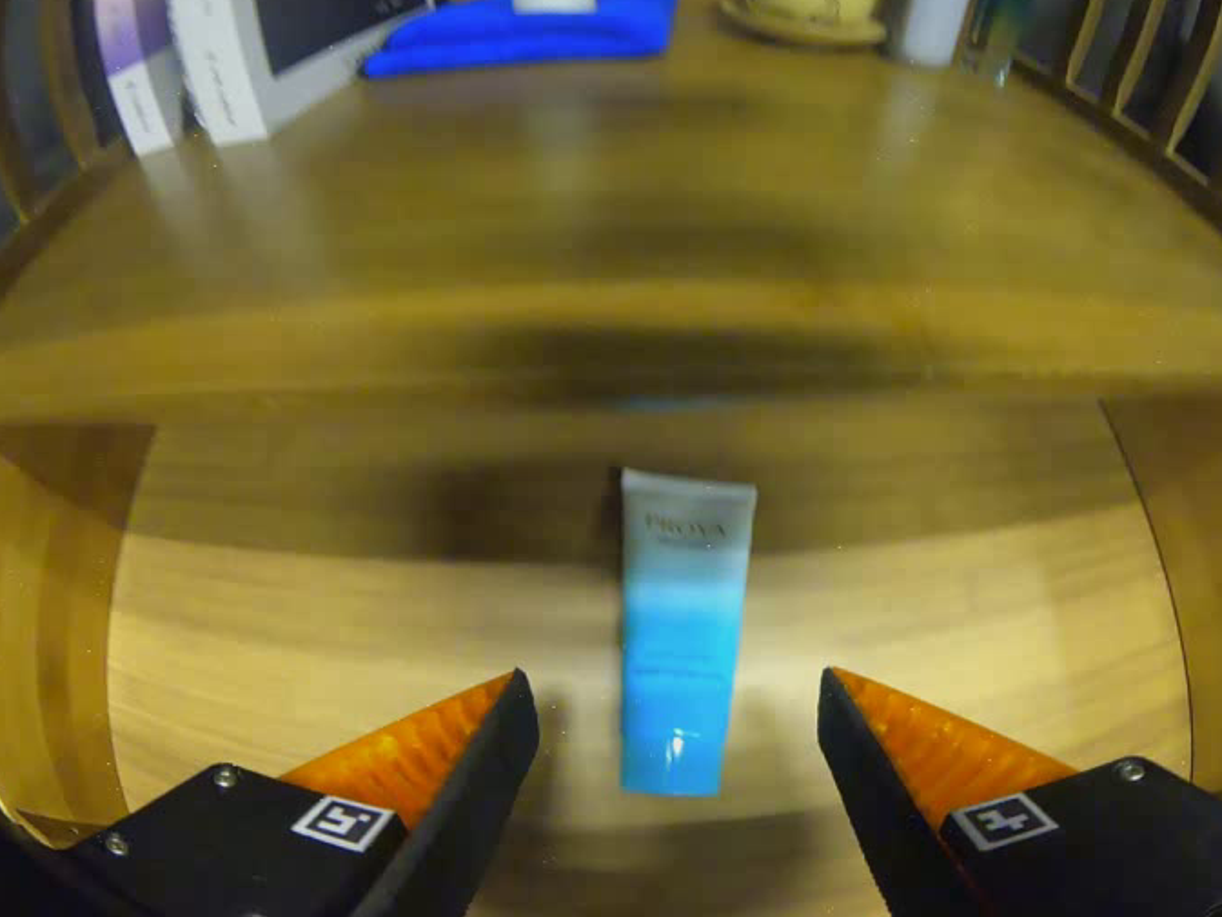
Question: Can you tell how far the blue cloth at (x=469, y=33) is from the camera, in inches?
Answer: About 7.6 in

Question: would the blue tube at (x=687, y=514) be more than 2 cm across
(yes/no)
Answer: Yes

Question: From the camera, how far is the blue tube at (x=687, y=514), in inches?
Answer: About 8.2 in

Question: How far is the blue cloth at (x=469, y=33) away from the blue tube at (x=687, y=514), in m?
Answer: About 0.256 m

